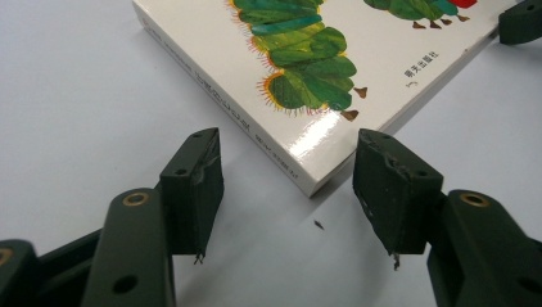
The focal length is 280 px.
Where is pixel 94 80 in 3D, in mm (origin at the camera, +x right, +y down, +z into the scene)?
(-85, -35, 133)

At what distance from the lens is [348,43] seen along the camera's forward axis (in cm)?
12.6

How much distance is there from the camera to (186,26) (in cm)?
12.3

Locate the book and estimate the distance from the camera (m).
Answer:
(307,71), 0.114 m

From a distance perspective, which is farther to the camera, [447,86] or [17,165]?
[447,86]

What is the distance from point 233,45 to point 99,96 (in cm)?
6.7

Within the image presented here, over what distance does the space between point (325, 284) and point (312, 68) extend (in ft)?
0.270

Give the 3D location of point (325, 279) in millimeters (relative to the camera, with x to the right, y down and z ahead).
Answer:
(19, 44, 97)

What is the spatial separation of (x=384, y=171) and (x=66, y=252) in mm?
82

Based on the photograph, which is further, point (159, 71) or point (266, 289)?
point (159, 71)

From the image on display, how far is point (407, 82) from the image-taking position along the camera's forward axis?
11.8 cm

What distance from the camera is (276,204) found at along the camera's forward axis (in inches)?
4.27

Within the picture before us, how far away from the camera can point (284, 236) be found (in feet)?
0.337

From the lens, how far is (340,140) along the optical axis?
0.100m

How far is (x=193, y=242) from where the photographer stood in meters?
0.074

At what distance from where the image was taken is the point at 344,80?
0.113 metres

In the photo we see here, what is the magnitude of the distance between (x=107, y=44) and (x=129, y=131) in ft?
0.191

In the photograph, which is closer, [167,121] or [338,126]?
[338,126]
